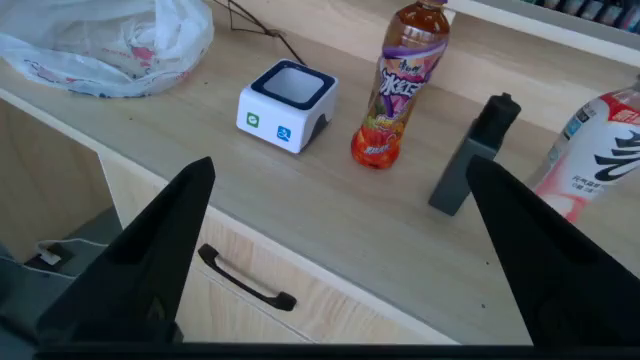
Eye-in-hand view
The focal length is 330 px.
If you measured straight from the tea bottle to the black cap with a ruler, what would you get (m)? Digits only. 0.102
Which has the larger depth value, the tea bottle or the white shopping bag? white shopping bag
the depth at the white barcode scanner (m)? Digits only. 0.399
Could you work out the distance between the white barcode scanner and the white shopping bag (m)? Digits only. 0.376
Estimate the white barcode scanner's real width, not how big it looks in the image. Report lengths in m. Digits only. 0.123
